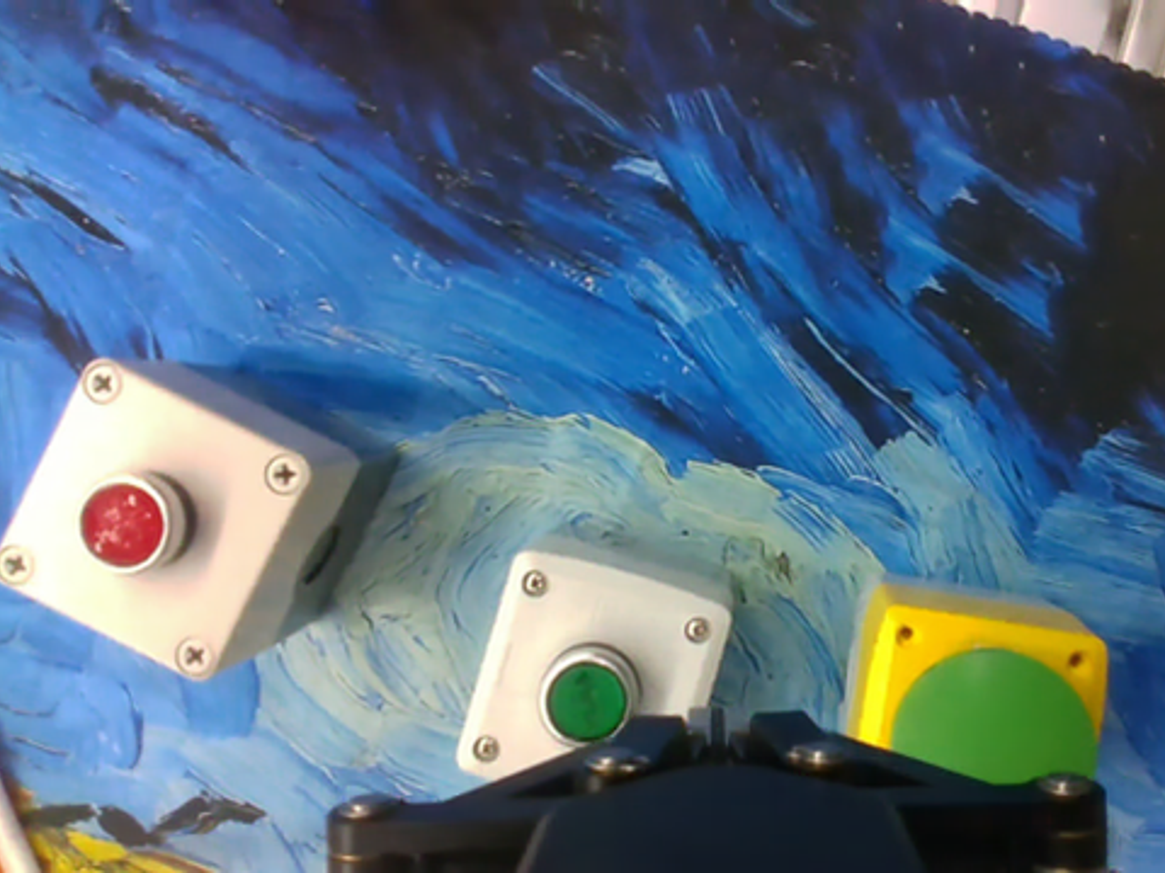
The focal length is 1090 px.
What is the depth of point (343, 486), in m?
0.353
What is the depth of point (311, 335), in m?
0.402
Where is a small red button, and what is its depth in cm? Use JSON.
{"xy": [171, 520], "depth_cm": 31.1}
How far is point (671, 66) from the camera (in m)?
0.399
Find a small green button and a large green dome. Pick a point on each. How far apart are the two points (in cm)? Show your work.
Small green button: at (590, 672), depth ~ 32.2 cm
Large green dome: at (986, 711), depth ~ 32.1 cm
Difference across the image ~ 11.6 cm
Depth difference = 32.2 - 32.1 = 0.1 cm
Total distance = sqrt(difference across the image**2 + depth difference**2) = sqrt(11.6**2 + 0.1**2) = 11.6 cm
